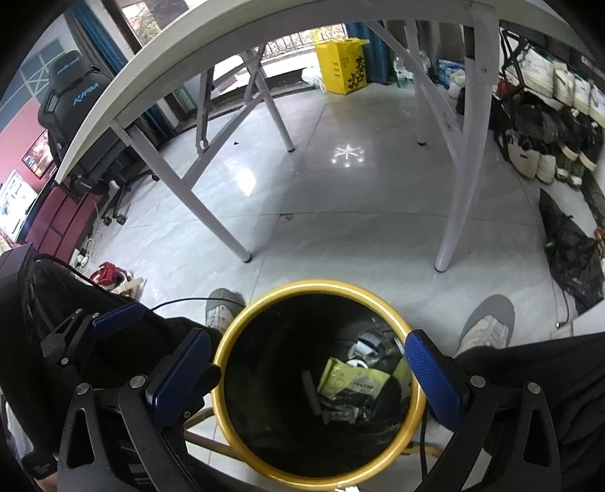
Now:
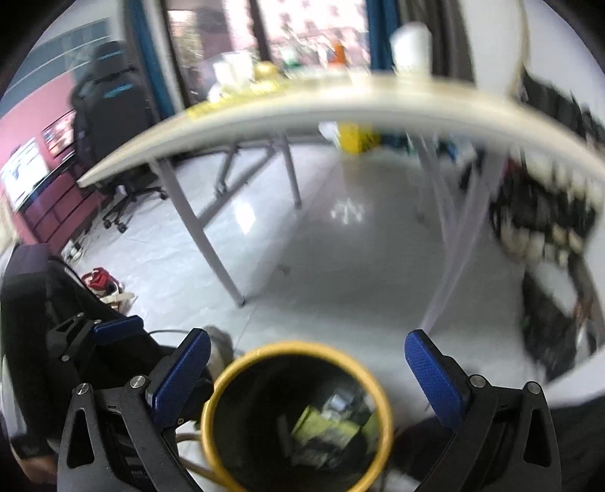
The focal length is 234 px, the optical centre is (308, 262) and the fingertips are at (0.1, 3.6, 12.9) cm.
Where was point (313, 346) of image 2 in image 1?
[325, 282]
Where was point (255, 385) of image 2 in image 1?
[270, 340]
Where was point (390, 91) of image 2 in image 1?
out of view
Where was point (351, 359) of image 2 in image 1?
[369, 293]
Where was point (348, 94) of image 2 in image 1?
out of view
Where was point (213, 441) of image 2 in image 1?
[227, 415]
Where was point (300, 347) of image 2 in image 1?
[311, 285]
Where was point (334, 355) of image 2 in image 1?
[349, 290]
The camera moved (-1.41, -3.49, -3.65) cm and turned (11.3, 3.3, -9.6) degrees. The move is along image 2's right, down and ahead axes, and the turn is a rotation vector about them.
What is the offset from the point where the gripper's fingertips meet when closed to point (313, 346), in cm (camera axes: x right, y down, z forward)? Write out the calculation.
Same point in image 1: (325, 282)
Lens distortion: too large to triangulate
Estimated depth: about 29.0 cm
Right of the camera: about 0.6 cm
Down from the camera: about 10.8 cm
From the fingertips = (right, down, depth) - fingertips = (0.6, 10.8, 29.0) - (0.1, 3.6, 12.9) = (0.5, 7.2, 16.1) cm
Would closing now pinch that exact spot? no
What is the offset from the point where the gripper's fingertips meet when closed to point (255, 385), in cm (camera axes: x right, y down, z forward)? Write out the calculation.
Same point in image 1: (270, 340)
Lens distortion: too large to triangulate
Estimated depth: about 32.4 cm
Right of the camera: about -8.4 cm
Down from the camera: about 19.3 cm
From the fingertips = (right, down, depth) - fingertips = (-8.4, 19.3, 32.4) - (0.1, 3.6, 12.9) = (-8.5, 15.7, 19.5) cm
Would closing now pinch that exact spot? no
